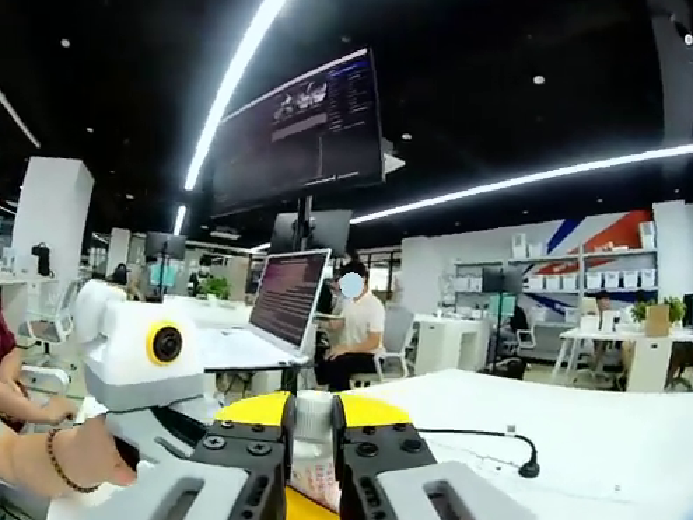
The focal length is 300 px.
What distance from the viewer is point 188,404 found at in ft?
0.500

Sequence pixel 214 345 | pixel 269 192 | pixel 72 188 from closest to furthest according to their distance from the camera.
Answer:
1. pixel 214 345
2. pixel 269 192
3. pixel 72 188

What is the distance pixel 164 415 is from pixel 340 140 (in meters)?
0.601

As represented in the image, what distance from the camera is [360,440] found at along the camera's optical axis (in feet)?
0.233

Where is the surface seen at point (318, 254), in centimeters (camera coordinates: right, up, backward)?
(-6.3, 1.3, -66.8)

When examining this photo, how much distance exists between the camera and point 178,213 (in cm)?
477.9

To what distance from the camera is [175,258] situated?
363.6 centimetres

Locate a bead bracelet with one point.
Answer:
(56, 464)

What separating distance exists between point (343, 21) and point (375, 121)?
1.793m

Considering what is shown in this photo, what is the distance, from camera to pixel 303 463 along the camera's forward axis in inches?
3.69

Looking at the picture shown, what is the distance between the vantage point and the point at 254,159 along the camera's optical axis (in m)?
0.762

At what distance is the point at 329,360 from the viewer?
6.991 ft

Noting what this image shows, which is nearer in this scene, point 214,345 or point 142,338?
point 142,338

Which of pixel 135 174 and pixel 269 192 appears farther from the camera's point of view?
pixel 135 174

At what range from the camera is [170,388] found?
0.140m

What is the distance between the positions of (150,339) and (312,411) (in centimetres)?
9.9

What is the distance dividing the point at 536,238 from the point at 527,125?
8.926 ft

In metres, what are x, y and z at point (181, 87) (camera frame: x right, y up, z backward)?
(-1.515, 1.650, -2.121)
